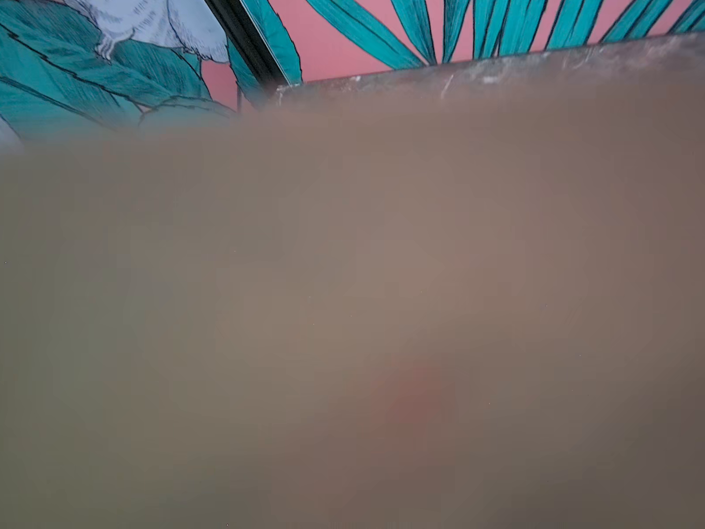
**Question:** I need to know: is the spot at pixel (262, 65) nearer the camera than the spot at pixel (495, 100) is?
**Answer:** Nope.

**Question:** What distance is the spot at pixel (501, 427) from the camera at?
**Answer:** ~12.9 centimetres.

**Question:** The spot at pixel (262, 463) — depth?
**Answer:** ~17.3 centimetres.

